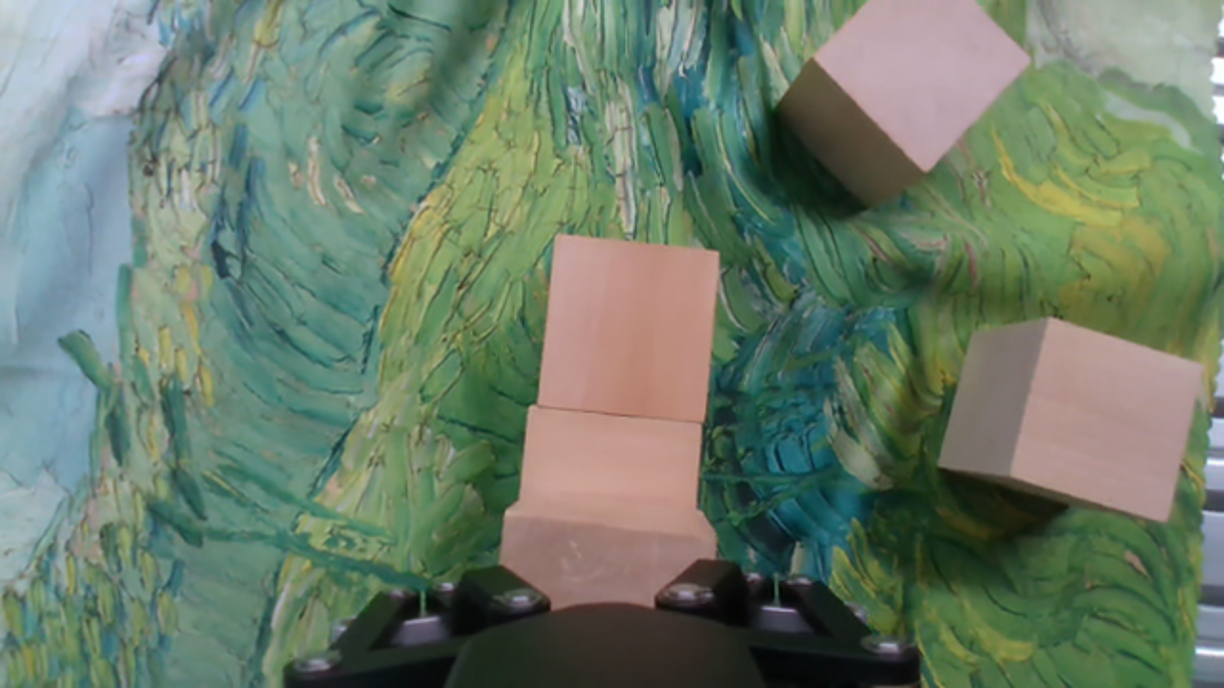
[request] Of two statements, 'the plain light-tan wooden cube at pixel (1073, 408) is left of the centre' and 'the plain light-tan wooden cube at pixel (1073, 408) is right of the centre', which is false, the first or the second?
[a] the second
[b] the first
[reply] b
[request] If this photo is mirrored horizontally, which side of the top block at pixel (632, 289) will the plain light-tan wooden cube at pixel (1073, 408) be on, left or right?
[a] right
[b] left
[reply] b
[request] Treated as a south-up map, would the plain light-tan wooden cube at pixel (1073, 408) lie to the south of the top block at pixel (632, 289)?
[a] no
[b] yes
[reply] a
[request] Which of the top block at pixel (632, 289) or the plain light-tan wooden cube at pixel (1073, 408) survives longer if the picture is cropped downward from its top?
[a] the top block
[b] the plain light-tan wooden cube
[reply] b
